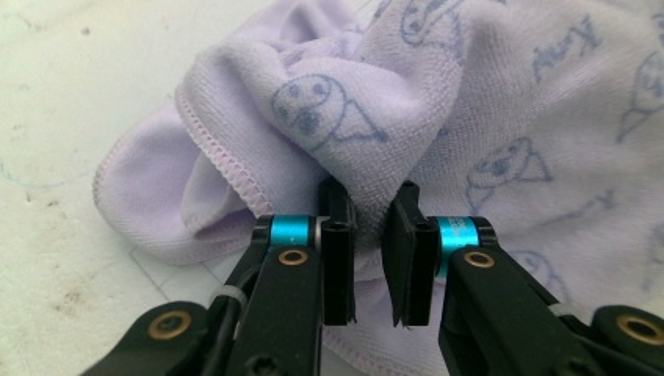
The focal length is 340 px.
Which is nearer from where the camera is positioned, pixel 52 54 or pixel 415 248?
pixel 415 248

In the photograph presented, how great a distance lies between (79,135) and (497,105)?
0.214m

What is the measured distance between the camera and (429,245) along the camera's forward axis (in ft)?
0.254

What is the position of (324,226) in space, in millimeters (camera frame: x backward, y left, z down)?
(-79, 2, 9)

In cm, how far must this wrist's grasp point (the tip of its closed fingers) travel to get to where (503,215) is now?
4.9

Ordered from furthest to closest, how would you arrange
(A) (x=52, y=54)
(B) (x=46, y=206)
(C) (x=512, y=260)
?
(A) (x=52, y=54) → (B) (x=46, y=206) → (C) (x=512, y=260)

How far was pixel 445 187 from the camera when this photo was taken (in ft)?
0.382

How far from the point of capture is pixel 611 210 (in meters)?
0.117

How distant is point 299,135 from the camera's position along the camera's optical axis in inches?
3.72

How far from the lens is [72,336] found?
0.138 m

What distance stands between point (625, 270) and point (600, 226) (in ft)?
0.057

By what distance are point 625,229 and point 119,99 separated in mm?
256

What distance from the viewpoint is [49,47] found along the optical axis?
23.2cm

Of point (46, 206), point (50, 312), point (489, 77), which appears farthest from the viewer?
point (46, 206)

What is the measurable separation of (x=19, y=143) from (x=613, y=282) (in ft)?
0.950

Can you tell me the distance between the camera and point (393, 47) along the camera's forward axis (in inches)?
4.06

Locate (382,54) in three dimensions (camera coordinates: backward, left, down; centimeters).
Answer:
(-10.6, -1.6, -4.2)

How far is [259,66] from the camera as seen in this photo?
3.89 inches

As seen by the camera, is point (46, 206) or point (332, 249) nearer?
point (332, 249)

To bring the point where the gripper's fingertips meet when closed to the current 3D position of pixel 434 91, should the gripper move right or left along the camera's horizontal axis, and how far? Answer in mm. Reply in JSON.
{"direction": "right", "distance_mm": 18}

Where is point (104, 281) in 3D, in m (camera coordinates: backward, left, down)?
(-0.150, 0.101, 0.041)

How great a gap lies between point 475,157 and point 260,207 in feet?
0.232

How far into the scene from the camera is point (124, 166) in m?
0.152

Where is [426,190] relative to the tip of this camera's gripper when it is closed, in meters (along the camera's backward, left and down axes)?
(-0.004, -0.023, -0.007)

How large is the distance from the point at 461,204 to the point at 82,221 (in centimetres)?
17.4

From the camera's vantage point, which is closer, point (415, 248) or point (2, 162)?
point (415, 248)

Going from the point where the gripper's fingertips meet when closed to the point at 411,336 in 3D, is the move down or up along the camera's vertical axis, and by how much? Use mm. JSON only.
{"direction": "down", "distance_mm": 37}
